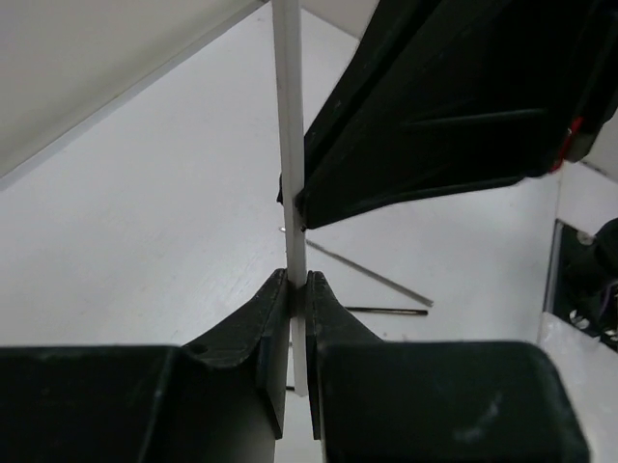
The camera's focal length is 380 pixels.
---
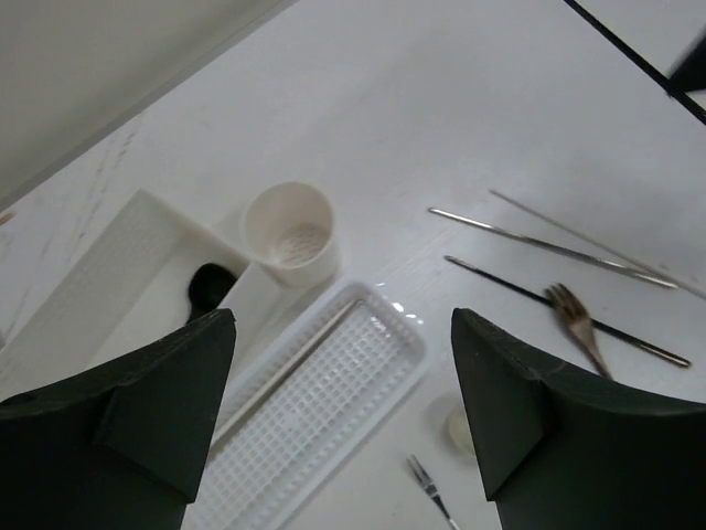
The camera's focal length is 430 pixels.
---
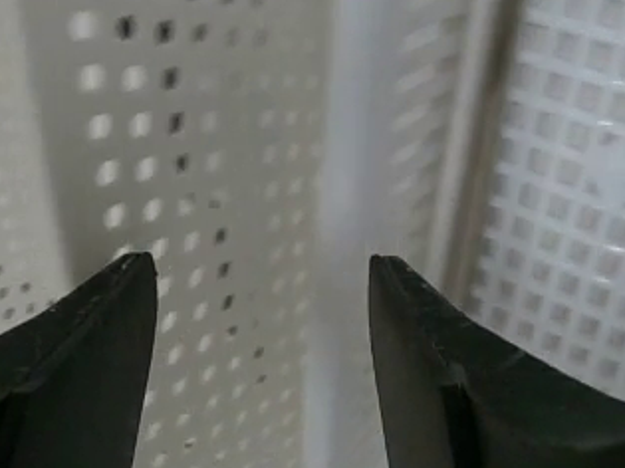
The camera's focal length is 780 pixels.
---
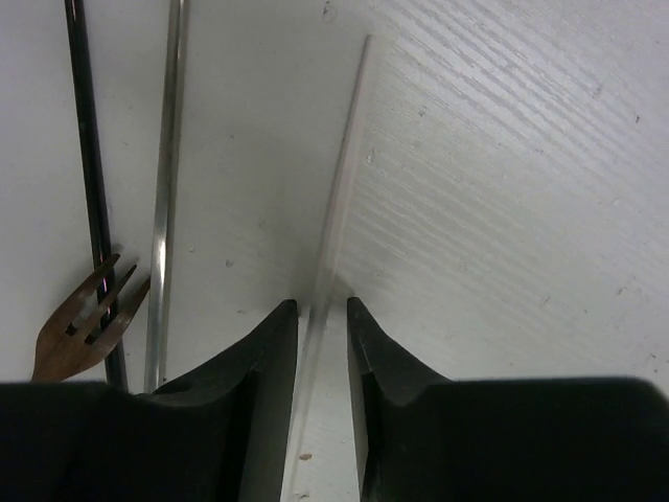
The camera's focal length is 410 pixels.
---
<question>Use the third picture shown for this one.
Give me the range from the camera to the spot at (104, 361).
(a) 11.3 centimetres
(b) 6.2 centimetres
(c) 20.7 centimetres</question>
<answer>(a)</answer>
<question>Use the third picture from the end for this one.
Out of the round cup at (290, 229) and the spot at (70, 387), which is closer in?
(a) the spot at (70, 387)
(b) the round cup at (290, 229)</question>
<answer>(a)</answer>
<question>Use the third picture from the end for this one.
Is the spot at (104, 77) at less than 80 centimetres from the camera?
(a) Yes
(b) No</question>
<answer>(a)</answer>
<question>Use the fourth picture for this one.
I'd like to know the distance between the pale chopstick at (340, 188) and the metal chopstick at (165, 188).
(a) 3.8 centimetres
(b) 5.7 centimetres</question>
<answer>(b)</answer>
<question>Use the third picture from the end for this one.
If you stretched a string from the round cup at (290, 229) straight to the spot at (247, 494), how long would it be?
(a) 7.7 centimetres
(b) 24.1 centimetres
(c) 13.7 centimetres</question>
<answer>(b)</answer>
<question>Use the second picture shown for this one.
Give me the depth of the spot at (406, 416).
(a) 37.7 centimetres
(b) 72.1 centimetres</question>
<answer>(a)</answer>
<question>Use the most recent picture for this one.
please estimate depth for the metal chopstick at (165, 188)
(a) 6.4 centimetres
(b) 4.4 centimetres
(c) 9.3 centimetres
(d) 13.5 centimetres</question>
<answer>(d)</answer>
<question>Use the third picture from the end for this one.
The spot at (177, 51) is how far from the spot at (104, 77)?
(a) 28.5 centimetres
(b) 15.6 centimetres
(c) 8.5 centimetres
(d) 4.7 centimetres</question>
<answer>(c)</answer>
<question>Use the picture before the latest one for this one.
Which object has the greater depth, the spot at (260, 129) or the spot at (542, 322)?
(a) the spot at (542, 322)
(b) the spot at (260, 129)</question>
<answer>(a)</answer>
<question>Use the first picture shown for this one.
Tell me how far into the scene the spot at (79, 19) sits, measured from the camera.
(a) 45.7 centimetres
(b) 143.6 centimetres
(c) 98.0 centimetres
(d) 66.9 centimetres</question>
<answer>(a)</answer>
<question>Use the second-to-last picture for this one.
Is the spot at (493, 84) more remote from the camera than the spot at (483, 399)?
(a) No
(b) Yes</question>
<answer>(b)</answer>
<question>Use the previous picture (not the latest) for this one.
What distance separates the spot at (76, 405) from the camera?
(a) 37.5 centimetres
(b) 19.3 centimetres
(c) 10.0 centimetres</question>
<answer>(c)</answer>
